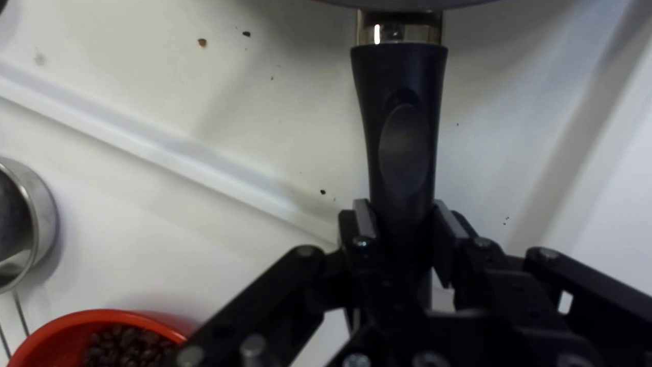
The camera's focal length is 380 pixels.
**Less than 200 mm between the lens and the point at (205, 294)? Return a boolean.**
false

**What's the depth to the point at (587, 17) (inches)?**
Depth: 8.0 in.

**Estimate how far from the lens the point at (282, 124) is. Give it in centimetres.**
23.4 cm, roughly.

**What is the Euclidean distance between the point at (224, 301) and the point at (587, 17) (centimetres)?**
I'd say 27.5 cm.

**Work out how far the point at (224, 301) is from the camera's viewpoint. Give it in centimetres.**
Maybe 25.6 cm.

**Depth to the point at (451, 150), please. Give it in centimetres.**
About 22.4 cm.

